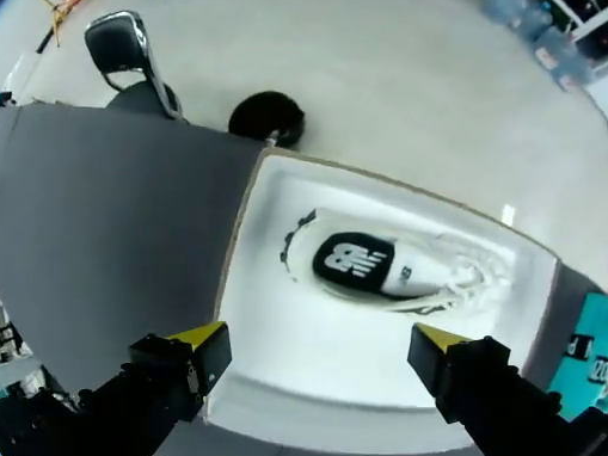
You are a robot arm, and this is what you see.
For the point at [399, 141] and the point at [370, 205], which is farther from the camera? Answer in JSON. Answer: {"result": "point at [399, 141]"}
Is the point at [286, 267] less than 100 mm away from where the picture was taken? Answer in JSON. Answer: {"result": false}
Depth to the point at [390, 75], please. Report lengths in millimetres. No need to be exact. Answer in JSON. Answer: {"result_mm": 1052}
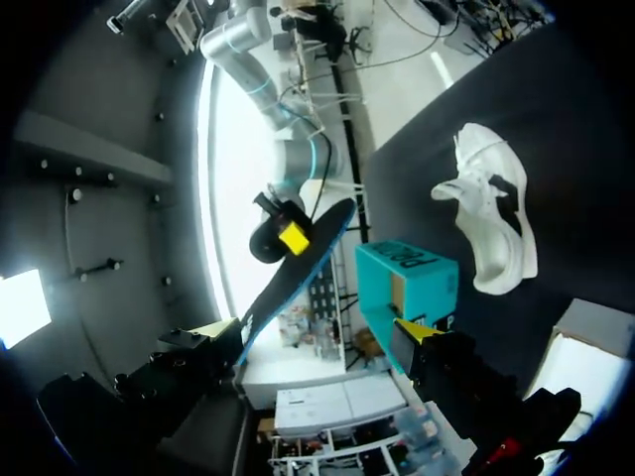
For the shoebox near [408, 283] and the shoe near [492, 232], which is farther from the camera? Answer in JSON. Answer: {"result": "shoebox"}
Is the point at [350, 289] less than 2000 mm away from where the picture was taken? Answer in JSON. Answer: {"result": false}
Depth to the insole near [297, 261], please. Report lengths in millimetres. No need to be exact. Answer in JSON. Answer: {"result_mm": 229}
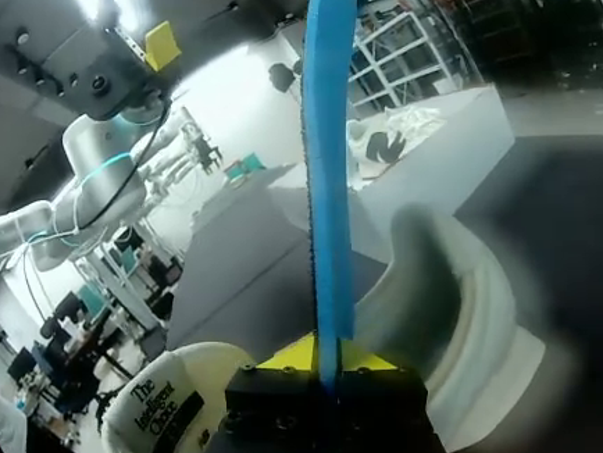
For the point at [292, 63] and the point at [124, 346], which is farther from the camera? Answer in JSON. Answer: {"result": "point at [292, 63]"}
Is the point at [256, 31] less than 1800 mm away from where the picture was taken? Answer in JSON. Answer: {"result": false}
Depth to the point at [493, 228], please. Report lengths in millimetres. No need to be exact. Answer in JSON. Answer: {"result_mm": 248}
